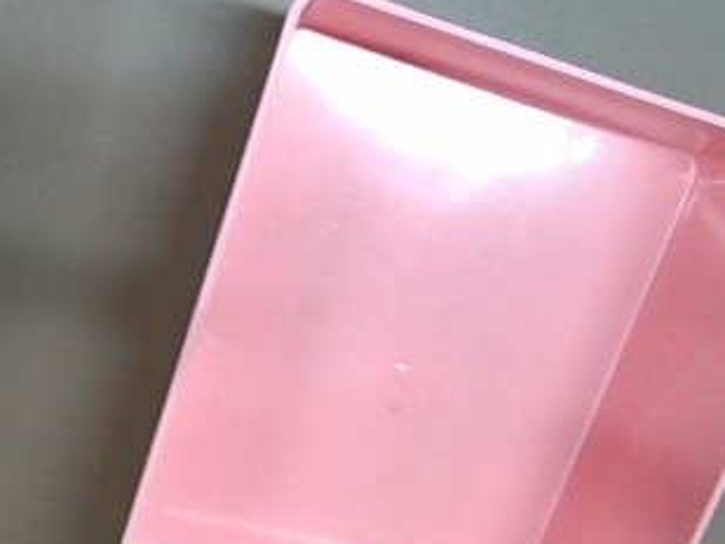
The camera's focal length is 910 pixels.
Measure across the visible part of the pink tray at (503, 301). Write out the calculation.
True size ≈ 24.9 cm
Edge pixels: (188, 338), (709, 511)
Size in pixels = sqrt((709 - 188)^2 + (511 - 338)^2) = 549 px
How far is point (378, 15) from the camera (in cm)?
34.3
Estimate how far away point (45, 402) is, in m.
0.462
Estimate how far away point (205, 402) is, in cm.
46.7
